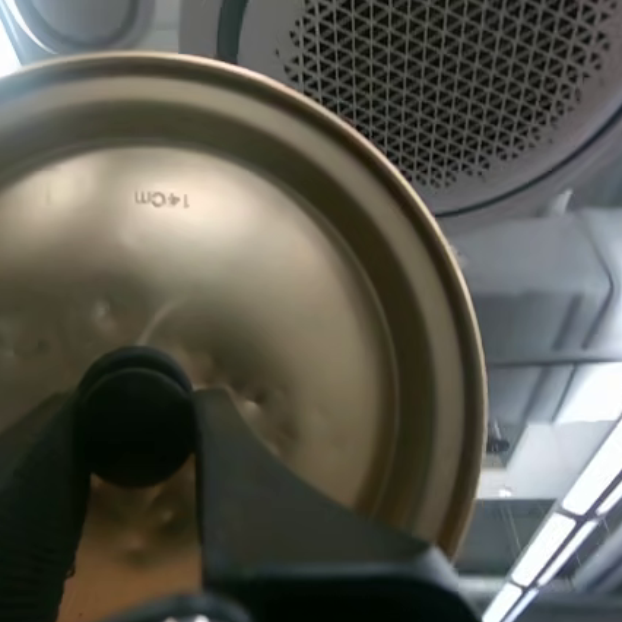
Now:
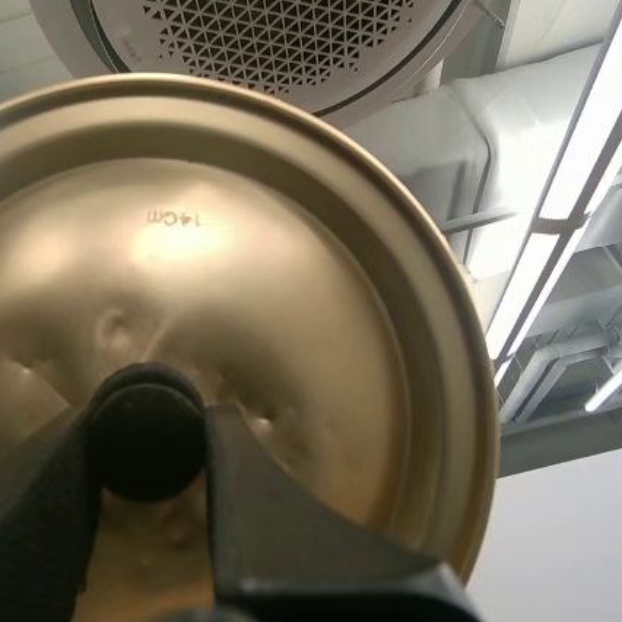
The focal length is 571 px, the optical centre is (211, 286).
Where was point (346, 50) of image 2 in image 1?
[477, 158]
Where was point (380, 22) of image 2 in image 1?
[518, 136]
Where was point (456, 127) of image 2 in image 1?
[577, 256]
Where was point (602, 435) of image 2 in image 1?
out of view
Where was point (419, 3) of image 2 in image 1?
[564, 125]
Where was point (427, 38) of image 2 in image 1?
[564, 161]
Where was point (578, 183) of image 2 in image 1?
out of view
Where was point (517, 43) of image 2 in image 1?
out of view
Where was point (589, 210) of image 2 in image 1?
out of view
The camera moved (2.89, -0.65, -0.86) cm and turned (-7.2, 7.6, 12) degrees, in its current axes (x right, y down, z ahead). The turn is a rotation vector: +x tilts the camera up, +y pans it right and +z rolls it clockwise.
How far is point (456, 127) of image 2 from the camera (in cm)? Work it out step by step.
In image 1: (577, 256)
Lens distortion: small
Corrected for the turn = (577, 256) rotated by (7.2, -7.6, -12) degrees = (465, 124)
Shift in x = 465 − 456 = 9 px, too small to triangulate
Estimated depth ≈ 184.6 cm
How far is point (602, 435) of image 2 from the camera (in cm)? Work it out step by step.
In image 1: out of view, so can't triangulate
Estimated depth ≈ 475.5 cm
